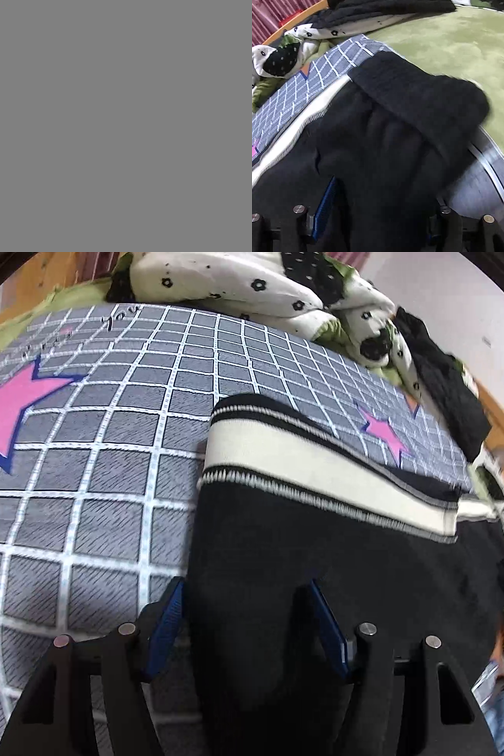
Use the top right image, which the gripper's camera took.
Question: I need the actual distance from pixel column 353, row 35 to pixel column 500, row 117, not the on-screen one. In centimeters, please.
Answer: It's about 54.3 centimetres.

Question: Camera-wise, pixel column 254, row 77 or pixel column 401, row 244, which is closer?
Answer: It's pixel column 401, row 244.

Question: camera to pixel column 353, row 35 distance pls
In centimeters, please.
Answer: Around 50.1 centimetres.

